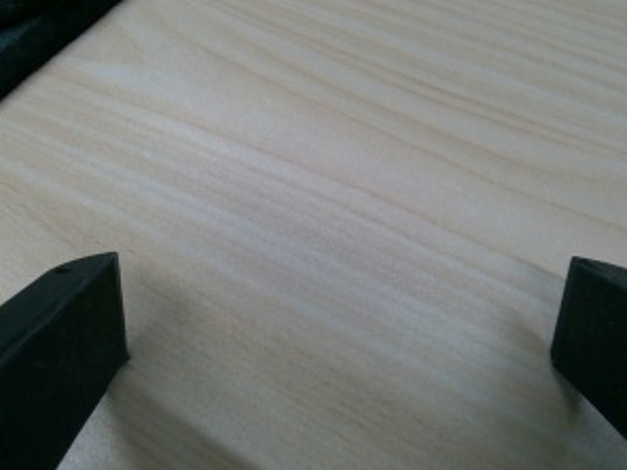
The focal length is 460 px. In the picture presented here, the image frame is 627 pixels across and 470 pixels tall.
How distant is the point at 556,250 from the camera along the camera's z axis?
11.1 cm

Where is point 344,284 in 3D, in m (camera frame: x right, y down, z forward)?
(0.007, 0.011, 0.105)

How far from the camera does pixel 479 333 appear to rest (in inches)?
3.97

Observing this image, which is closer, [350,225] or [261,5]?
[350,225]

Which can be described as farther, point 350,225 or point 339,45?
point 339,45

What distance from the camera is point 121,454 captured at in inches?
3.40

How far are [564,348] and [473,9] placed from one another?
113mm

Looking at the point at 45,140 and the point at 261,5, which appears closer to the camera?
the point at 45,140

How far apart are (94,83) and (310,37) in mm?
66

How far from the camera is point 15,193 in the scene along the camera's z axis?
11.2 centimetres

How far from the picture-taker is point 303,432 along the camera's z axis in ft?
0.294

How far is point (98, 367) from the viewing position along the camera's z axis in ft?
0.235

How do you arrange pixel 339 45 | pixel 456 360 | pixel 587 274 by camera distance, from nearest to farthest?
pixel 587 274
pixel 456 360
pixel 339 45

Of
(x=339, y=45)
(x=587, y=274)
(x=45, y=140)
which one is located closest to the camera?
(x=587, y=274)

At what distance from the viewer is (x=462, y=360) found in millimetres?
98

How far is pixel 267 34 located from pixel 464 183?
0.076 meters

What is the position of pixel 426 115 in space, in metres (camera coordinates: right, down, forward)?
(0.031, -0.033, 0.130)

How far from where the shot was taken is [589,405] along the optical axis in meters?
0.095

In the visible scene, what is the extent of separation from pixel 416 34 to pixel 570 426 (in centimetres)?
11.5

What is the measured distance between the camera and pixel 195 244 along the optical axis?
0.108 metres

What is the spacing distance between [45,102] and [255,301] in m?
0.086

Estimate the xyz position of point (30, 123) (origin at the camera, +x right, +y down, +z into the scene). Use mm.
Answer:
(-78, -31, 123)
